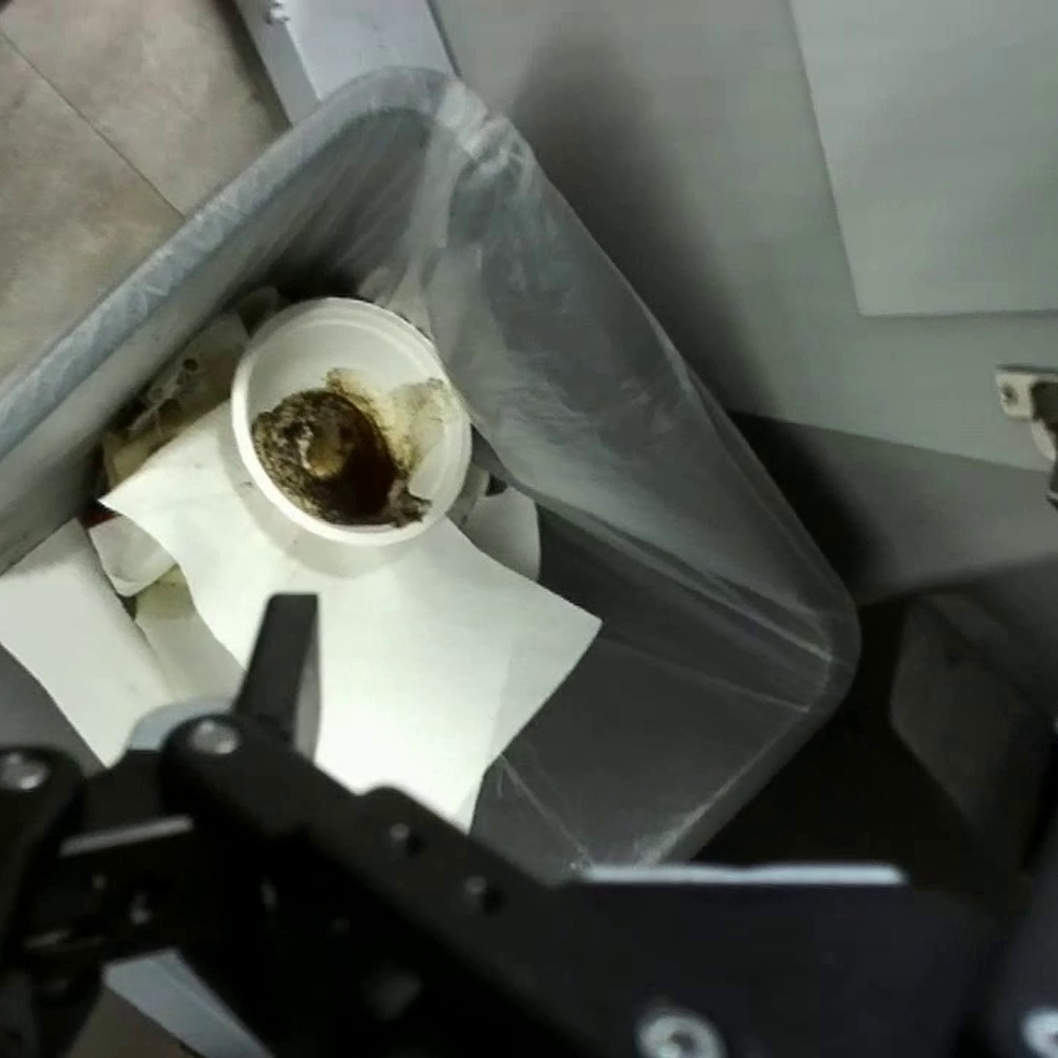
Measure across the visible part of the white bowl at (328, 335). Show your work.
Real span ~ 15.4 cm
Edges: (289, 308), (407, 539)
Apparent span = sqrt((407 - 289)**2 + (539 - 308)**2) = 259 px
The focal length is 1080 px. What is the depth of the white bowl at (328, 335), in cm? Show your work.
Depth = focal length * real span / apparent span = 1080 * 15.4 / 259 = 64.2 cm
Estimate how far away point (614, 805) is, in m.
0.583
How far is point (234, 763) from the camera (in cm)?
11.2
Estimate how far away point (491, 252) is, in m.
0.483
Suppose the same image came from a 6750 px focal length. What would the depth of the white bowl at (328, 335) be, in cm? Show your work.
Depth = focal length * real span / apparent span = 6750 * 15.4 / 259 = 401.4 cm
